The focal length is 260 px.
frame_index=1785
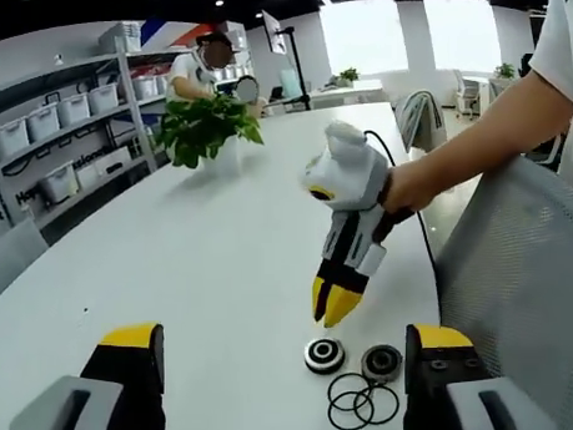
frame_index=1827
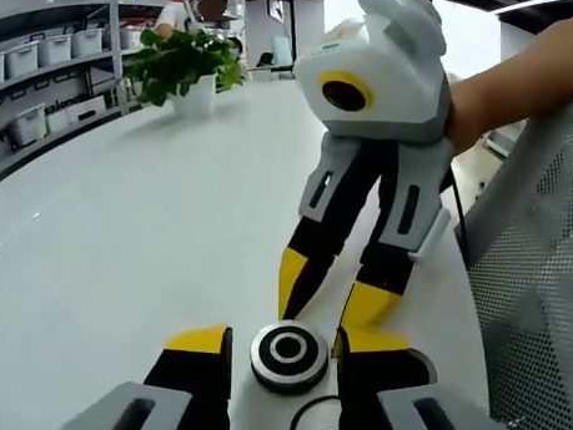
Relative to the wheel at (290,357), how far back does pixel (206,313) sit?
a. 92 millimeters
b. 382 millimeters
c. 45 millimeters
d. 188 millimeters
c
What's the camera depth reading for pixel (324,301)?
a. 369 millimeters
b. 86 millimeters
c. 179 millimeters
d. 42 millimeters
c
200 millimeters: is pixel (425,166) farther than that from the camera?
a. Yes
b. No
b
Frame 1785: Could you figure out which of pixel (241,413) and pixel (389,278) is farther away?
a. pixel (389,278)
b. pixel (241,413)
a
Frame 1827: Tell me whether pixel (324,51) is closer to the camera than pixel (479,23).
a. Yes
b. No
a
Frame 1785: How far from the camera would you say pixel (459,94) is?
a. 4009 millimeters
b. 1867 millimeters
a
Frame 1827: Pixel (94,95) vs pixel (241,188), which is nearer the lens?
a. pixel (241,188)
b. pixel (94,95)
a
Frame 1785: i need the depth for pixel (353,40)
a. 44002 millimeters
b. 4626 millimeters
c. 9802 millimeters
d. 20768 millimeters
b
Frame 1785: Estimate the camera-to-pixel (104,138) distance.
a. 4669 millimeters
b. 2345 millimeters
b
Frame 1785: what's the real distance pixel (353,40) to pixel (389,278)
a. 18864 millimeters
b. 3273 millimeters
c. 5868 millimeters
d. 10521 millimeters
c
